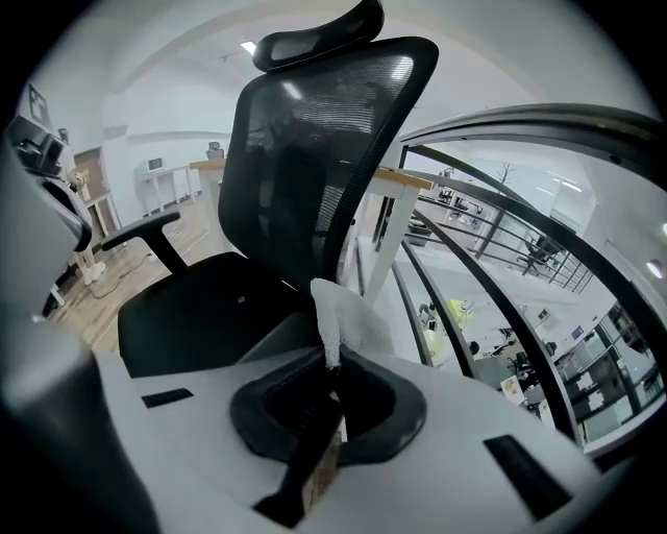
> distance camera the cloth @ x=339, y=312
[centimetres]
12 centimetres.
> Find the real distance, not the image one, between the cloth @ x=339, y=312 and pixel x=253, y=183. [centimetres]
35 centimetres.
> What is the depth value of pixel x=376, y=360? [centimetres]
8 centimetres.
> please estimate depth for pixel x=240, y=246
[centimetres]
42 centimetres.
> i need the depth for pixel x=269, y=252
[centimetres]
35 centimetres.
